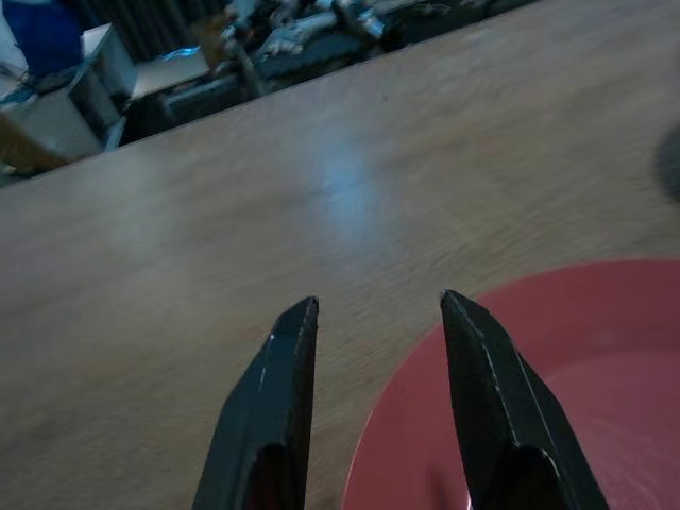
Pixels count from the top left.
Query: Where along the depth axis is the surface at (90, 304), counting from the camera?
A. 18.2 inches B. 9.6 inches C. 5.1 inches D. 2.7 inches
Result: B
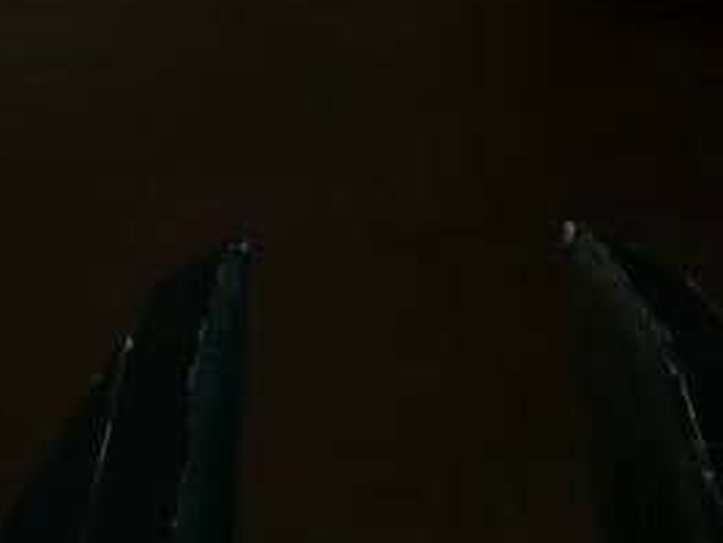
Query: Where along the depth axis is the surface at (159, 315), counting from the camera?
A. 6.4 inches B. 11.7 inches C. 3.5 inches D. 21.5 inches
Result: C
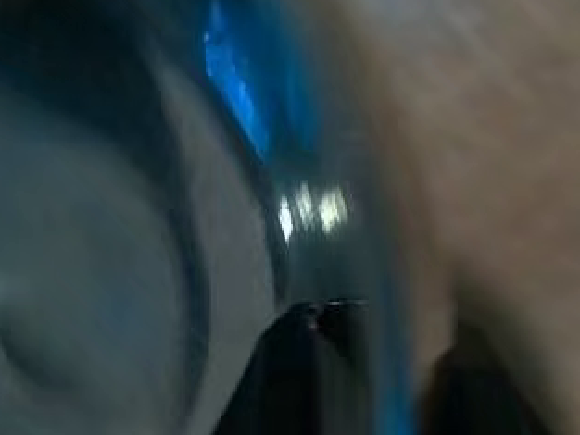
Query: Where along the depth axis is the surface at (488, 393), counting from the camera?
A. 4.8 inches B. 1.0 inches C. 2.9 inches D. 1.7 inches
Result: C
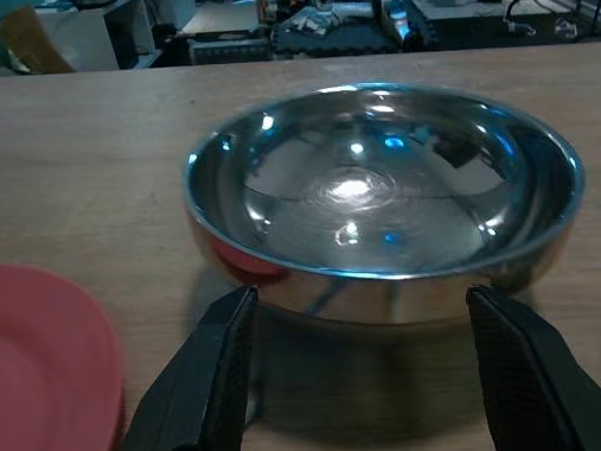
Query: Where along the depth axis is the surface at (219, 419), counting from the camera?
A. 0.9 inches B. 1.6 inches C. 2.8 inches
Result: C
